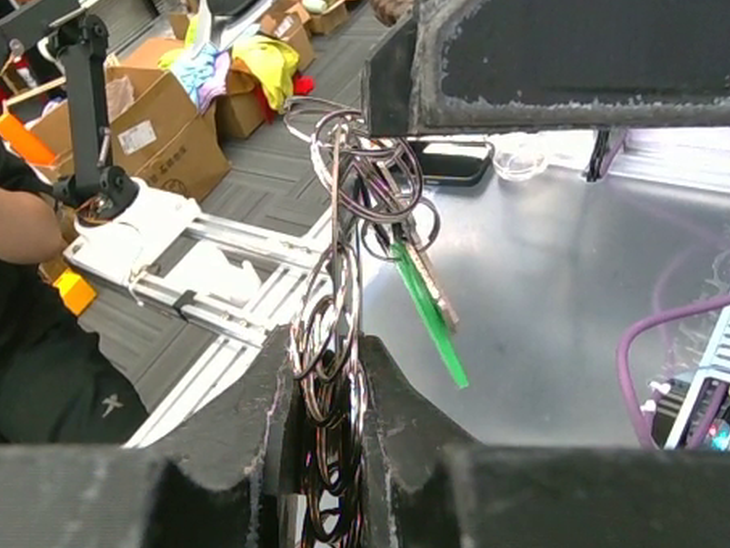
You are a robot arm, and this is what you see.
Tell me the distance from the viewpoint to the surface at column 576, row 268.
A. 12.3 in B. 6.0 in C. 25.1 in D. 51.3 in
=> C
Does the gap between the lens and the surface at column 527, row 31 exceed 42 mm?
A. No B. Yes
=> B
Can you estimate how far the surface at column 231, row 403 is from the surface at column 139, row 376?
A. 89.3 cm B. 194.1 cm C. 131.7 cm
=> B
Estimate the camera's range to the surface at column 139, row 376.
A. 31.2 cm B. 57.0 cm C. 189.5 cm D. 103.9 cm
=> C
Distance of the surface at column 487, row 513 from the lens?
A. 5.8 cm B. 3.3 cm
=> B
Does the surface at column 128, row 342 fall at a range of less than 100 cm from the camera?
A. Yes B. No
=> B
